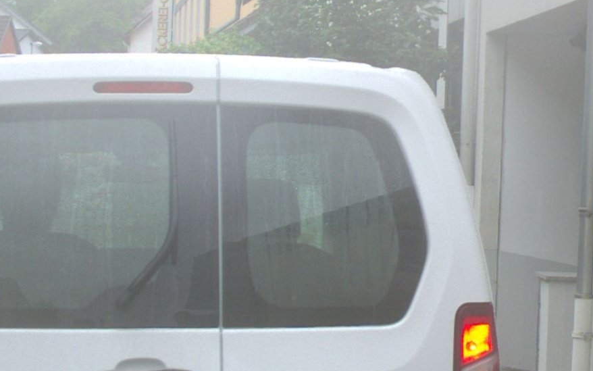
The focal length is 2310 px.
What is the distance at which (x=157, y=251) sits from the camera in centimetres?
551

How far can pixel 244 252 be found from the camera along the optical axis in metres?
5.58

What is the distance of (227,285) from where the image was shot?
18.3 ft

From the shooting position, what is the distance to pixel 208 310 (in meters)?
5.55

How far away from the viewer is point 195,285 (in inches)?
221

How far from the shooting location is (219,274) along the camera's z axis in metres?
5.52

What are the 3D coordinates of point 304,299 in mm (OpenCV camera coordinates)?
(18, 272, 5557)

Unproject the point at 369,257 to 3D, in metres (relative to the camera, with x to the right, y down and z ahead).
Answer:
(0.18, 0.17, 5.61)

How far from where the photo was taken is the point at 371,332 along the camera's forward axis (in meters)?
5.59

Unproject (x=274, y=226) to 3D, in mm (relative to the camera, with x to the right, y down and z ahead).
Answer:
(-52, 98, 5552)

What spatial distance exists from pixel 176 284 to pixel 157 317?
3.7 inches

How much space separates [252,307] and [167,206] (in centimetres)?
31

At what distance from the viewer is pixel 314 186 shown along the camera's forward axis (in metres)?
5.60

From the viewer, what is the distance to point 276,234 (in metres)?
5.56
